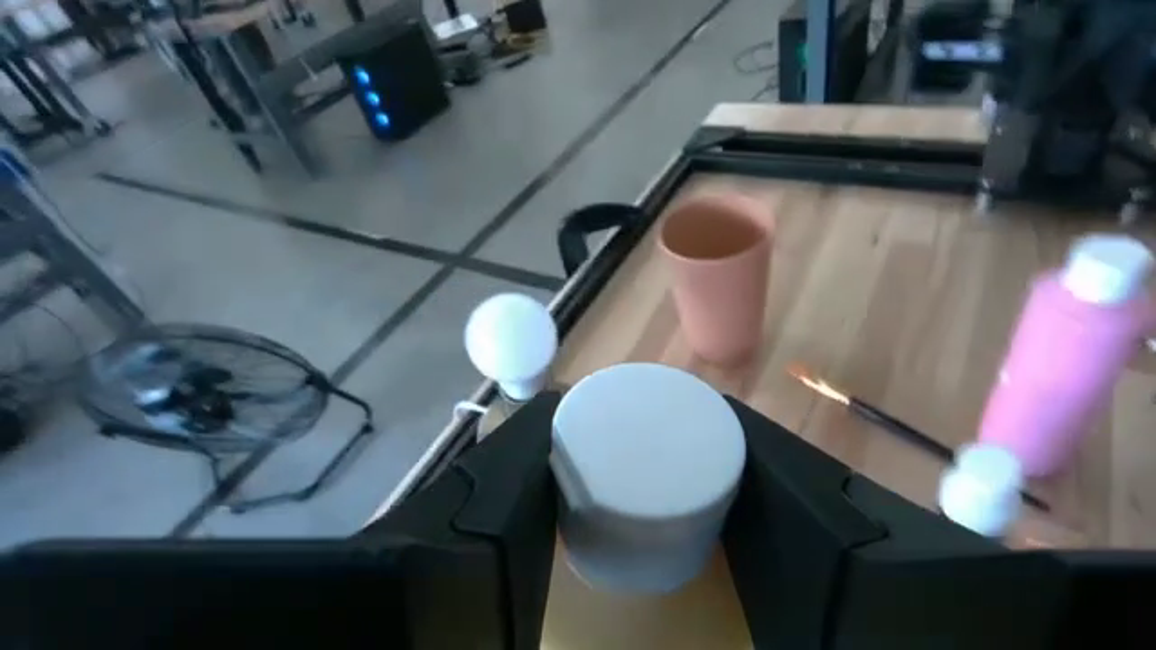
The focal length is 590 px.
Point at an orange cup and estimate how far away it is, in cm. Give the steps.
Location: (716, 235)
Edges: (716, 195), (716, 362)
Apparent size = 362 - 195 = 167 px
True size: about 13.6 cm
Depth = focal length * true size / apparent size = 590 * 13.6 / 167 = 48.0 cm
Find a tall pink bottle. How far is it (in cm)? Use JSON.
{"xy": [1086, 318], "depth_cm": 28.4}
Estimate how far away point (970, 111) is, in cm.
67.3
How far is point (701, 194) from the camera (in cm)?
68.9
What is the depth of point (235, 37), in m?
2.793
